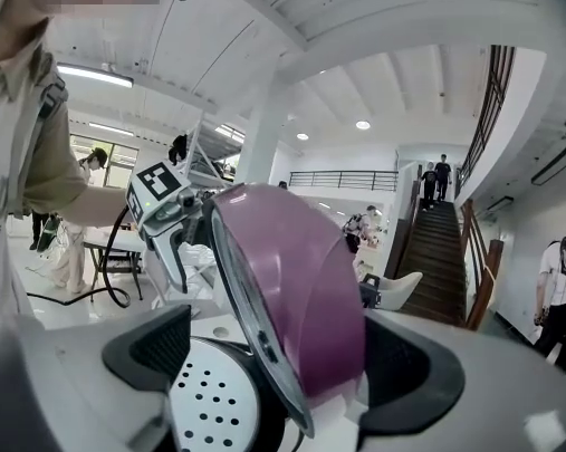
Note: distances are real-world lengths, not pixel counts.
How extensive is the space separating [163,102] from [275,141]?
2.762 meters

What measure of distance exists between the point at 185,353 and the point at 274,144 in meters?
1.654

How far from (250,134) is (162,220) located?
4.822 feet

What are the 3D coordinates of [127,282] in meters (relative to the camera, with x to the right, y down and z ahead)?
(-1.955, 0.725, 1.576)

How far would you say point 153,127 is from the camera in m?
3.058

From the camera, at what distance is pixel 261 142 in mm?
1398

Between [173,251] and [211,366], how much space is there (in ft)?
0.697

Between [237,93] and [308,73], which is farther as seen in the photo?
[237,93]

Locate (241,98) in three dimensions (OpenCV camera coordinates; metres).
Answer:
(-0.522, -1.679, 1.862)

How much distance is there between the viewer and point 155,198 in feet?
0.624

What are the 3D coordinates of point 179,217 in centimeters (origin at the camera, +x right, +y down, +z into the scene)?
(-15.9, -1.4, 23.0)

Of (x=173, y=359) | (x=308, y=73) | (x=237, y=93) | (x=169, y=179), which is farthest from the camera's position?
(x=237, y=93)

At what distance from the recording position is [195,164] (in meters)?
1.529

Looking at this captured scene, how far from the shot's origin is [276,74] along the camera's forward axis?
1.340 meters

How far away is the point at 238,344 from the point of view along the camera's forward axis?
0.283 meters

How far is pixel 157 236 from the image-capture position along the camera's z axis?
0.196 metres

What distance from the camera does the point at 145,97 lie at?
205.8cm

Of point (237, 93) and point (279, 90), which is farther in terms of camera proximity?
point (237, 93)

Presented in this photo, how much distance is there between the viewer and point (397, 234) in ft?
7.172

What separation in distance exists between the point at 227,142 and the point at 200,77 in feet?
4.274

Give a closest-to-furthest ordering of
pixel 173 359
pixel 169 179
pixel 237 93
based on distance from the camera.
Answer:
pixel 173 359 < pixel 169 179 < pixel 237 93

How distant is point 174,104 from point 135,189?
12.092ft
